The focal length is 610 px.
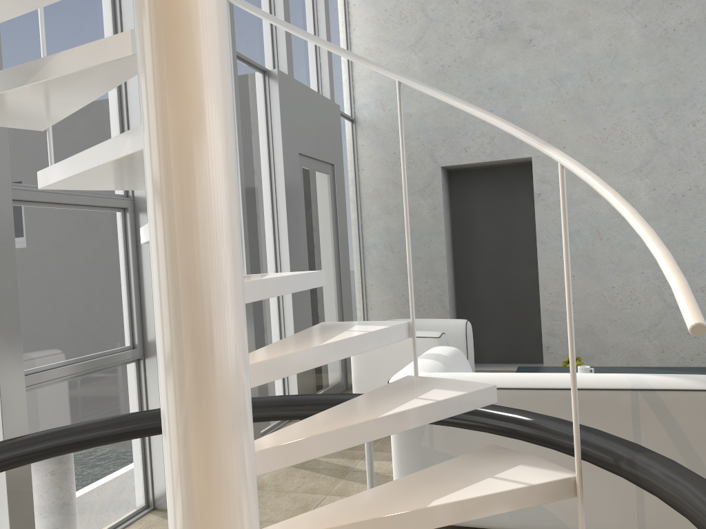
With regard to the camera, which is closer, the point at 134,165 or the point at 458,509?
the point at 458,509

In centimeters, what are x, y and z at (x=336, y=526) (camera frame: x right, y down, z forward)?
(-4, 63, 148)

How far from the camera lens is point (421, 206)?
6358 mm

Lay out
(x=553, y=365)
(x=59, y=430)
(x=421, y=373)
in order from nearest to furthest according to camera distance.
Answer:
1. (x=59, y=430)
2. (x=421, y=373)
3. (x=553, y=365)

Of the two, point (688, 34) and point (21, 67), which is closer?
point (21, 67)

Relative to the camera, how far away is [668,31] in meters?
5.55

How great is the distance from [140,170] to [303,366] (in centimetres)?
76

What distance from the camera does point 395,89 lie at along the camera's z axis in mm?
6409

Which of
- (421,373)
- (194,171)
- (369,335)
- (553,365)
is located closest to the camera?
(194,171)

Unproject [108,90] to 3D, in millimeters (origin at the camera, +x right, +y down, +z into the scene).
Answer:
(-665, -474, 1664)

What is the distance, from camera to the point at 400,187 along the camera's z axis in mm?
6429

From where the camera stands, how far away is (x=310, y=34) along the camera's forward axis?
231 centimetres

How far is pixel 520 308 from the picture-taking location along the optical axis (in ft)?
21.0

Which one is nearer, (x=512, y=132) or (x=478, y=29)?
(x=512, y=132)

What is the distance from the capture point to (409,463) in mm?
2623

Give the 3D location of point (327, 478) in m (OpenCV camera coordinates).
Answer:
(-0.15, 1.21, 3.45)

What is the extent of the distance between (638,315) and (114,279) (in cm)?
471

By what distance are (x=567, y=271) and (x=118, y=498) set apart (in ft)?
7.99

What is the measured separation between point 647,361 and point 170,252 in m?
5.49

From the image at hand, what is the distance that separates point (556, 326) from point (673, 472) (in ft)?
15.4

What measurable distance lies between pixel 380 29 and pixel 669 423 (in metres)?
5.24

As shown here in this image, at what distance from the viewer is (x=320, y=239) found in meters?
5.35

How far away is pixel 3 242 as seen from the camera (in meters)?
2.31
